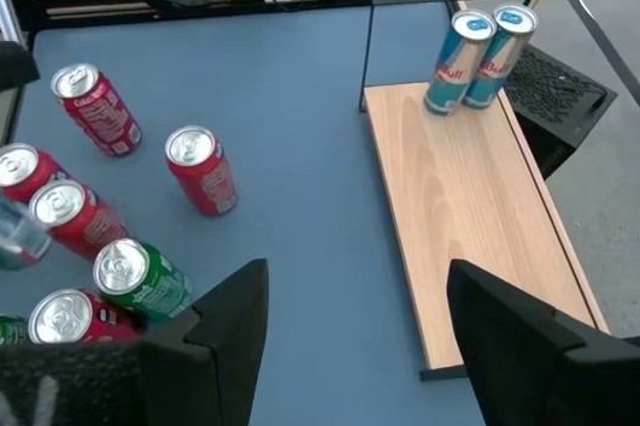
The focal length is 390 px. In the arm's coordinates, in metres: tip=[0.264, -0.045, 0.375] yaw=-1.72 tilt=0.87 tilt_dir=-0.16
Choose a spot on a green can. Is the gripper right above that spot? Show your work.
Green can: pixel (141, 282)
Where the gripper would land: (328, 391)
Error right in the image ≈ -0.176 m
Error up in the image ≈ 0.080 m
Image right, in the arm's axes = (cos(yaw), sin(yaw)) = (cos(-1.72), sin(-1.72)) = (-0.149, -0.989)
Image up, in the arm's axes = (-sin(yaw), cos(yaw)) = (0.989, -0.149)
Move = error right × image right + error up × image up = -0.176 × (-0.149, -0.989) + 0.080 × (0.989, -0.149) = (0.105, 0.162) m
Target = tip + move = (0.264, -0.045) + (0.105, 0.162) = (0.369, 0.117) m
Distance to move = √(0.105² + 0.162²) = 0.193 m
Lined up (within 0.02 m)? 0.193 ≥ 0.02, so no
